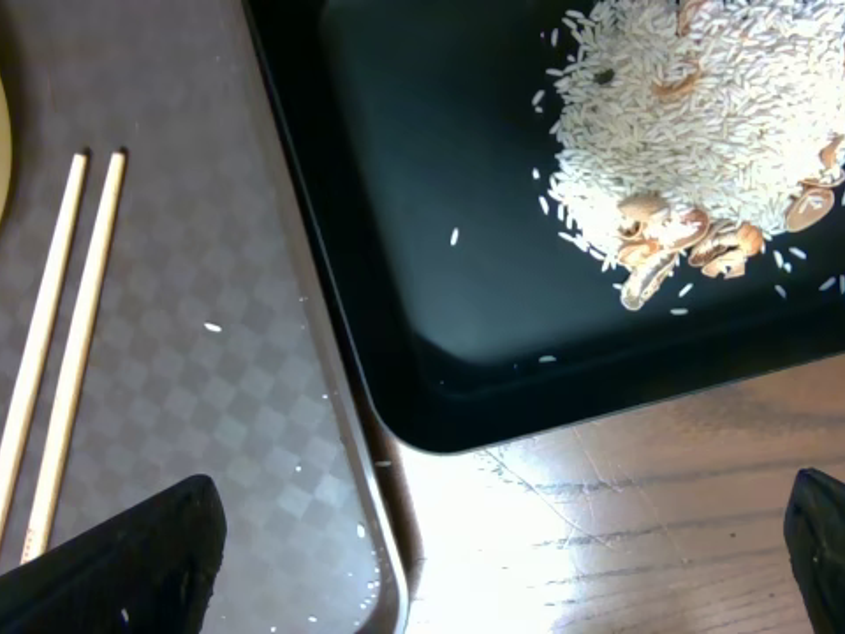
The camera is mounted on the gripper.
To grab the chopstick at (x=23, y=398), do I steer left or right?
left
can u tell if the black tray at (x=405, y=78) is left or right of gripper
left
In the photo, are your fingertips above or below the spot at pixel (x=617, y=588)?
above
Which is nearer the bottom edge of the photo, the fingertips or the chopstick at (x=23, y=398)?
the fingertips
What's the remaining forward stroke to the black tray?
167 millimetres
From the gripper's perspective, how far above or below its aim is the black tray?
up 63 millimetres
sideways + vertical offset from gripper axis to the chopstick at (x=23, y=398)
left 206 millimetres, down 65 millimetres
